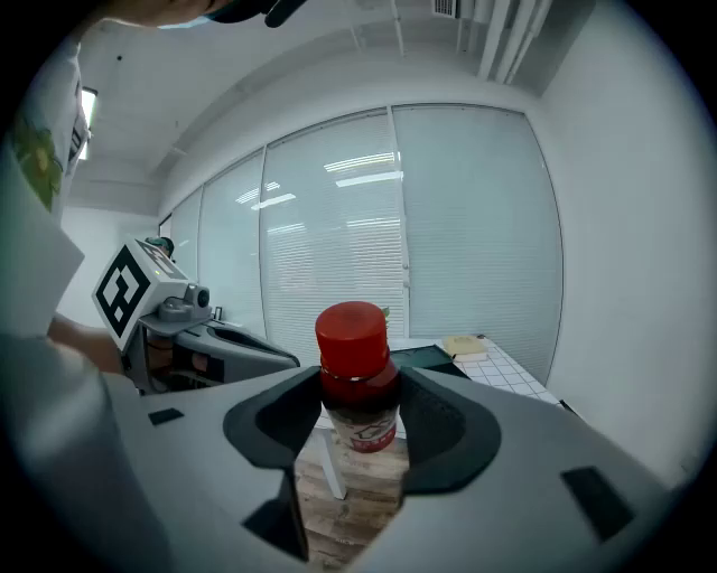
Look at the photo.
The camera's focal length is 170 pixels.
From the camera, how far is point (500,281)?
82 centimeters, roughly.
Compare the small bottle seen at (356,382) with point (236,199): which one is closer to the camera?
The small bottle seen at (356,382), I think.
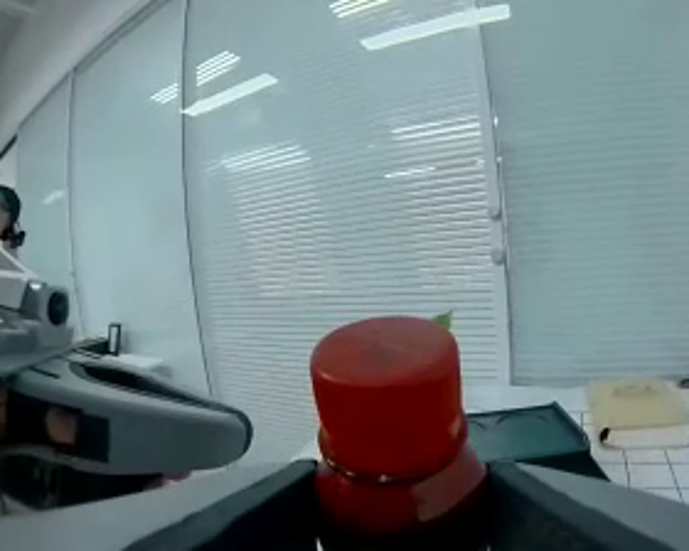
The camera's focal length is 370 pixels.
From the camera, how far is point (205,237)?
135 centimeters, roughly.
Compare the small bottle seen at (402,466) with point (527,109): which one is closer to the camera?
The small bottle seen at (402,466), I think.
